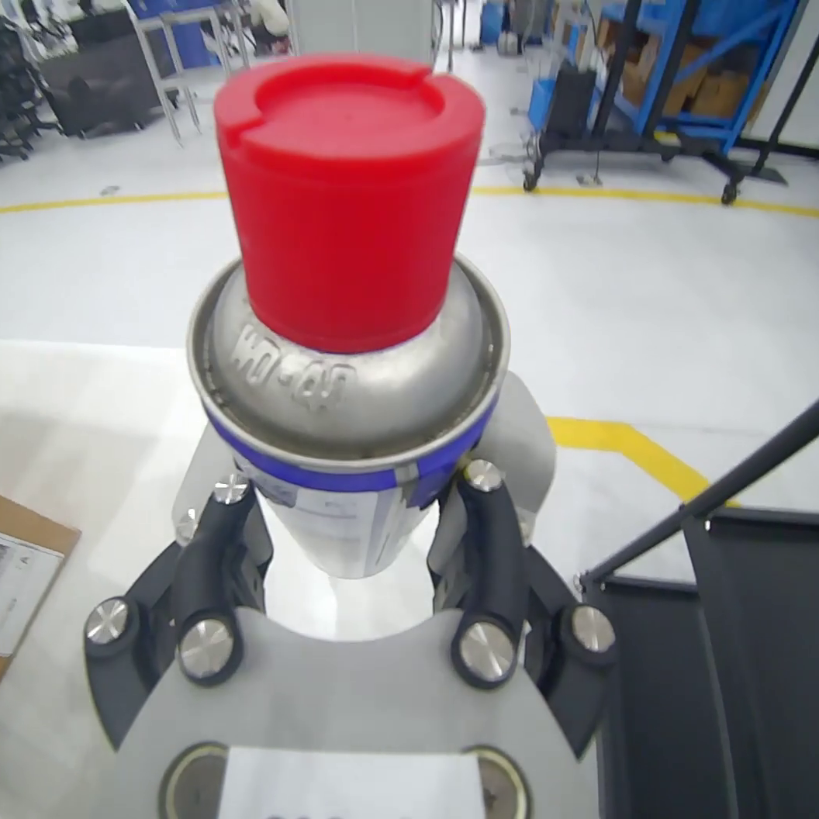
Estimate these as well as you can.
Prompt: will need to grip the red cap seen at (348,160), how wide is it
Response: Best guess: 3.3 centimetres.

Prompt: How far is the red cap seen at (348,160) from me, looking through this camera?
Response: Depth: 4.1 centimetres.

